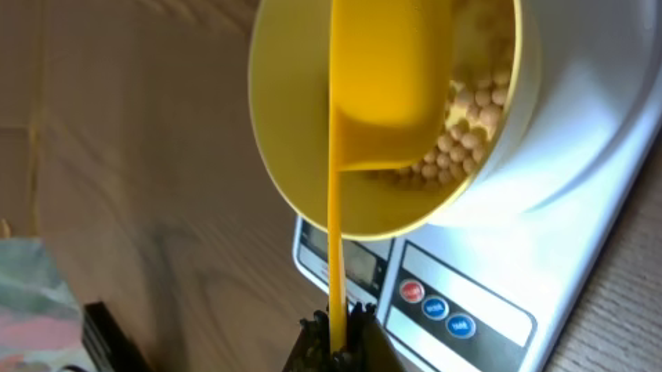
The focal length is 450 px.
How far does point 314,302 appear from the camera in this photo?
11.64 inches

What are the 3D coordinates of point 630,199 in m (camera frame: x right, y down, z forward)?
(0.113, 0.005, 0.168)

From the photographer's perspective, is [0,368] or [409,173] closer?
[409,173]

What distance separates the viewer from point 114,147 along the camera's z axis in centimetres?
53.4

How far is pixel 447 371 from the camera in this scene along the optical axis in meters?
0.210

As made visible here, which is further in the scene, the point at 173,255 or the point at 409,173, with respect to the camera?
the point at 173,255

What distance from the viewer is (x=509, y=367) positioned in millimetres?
185

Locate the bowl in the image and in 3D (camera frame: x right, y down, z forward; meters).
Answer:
(285, 127), at (-0.020, -0.026, 0.199)

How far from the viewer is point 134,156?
1.616 ft

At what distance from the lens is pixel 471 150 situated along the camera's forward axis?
0.167 m

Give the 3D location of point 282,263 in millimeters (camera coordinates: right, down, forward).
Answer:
(-34, 55, 318)

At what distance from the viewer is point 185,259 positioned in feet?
1.378

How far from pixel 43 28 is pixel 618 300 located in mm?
859

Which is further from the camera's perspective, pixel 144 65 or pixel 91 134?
pixel 91 134

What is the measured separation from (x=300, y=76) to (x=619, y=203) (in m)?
0.136

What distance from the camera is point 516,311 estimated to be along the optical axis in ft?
0.590

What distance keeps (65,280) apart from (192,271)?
0.429 m

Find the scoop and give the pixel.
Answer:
[390, 60]

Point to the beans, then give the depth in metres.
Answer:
(478,112), 0.163 metres

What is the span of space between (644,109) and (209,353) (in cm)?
37.1
